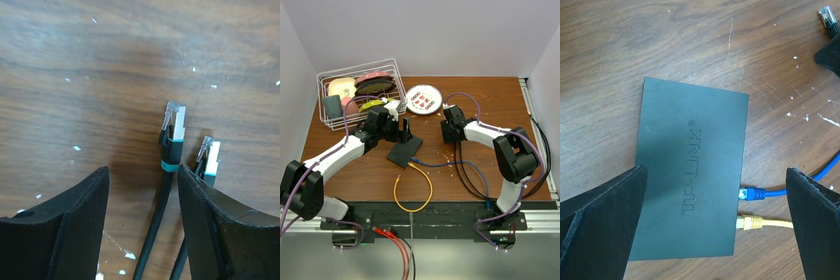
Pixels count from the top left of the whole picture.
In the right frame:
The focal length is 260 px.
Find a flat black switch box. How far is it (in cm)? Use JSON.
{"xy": [687, 168], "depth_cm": 23.4}
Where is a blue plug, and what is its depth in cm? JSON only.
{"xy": [751, 193], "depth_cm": 26.5}
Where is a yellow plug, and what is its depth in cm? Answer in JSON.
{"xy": [751, 222], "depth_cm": 26.4}
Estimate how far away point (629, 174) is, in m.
0.125
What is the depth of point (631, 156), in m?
0.242
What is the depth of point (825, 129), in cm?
31.6
